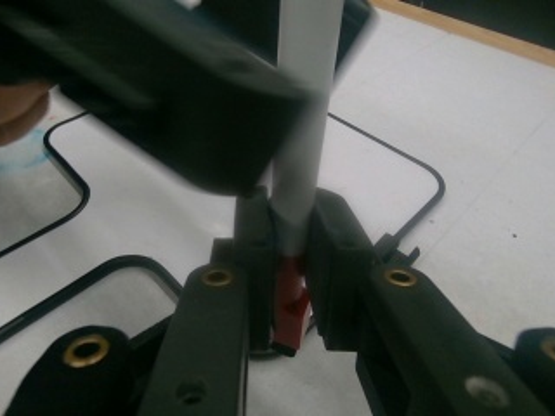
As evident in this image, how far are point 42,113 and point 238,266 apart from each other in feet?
0.364

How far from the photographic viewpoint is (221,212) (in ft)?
0.640

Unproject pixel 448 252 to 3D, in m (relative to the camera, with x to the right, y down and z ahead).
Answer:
(0.085, 0.022, 0.194)

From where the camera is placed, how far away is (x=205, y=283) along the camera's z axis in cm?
6.7

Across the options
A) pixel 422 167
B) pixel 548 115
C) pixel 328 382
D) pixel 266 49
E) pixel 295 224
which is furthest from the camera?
pixel 548 115

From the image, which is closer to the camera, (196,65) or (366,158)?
(196,65)

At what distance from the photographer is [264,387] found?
0.464 ft

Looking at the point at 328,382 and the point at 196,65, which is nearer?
the point at 196,65

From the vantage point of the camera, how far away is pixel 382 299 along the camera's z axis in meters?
0.066

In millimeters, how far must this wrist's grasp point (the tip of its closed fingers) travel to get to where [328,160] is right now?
126

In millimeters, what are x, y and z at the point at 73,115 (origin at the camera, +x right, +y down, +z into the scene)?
(-140, -64, 251)

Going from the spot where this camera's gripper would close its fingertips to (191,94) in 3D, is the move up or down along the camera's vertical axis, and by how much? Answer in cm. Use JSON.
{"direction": "up", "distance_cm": 2.7}

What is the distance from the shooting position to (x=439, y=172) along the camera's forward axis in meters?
0.236

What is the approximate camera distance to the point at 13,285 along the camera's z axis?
6.19 inches

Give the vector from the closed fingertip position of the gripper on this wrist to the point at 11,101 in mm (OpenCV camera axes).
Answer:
(-86, -40, 1)

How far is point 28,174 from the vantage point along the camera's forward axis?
20.9 centimetres

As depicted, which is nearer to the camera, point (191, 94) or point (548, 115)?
point (191, 94)

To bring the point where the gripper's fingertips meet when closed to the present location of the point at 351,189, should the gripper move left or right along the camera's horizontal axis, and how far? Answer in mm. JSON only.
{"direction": "right", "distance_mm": 39}

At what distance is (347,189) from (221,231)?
0.076 metres

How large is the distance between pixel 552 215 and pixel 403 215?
8.7 centimetres

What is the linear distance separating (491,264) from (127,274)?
175 mm

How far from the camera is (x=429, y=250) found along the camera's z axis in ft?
0.634

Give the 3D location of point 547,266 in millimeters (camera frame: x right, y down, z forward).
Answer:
(133, 29, 192)

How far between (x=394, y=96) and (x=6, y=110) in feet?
0.848

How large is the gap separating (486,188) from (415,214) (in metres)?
0.057

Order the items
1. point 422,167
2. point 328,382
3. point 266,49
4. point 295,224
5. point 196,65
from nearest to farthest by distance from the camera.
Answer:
point 196,65 → point 295,224 → point 266,49 → point 328,382 → point 422,167

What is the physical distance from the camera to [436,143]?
25.7cm
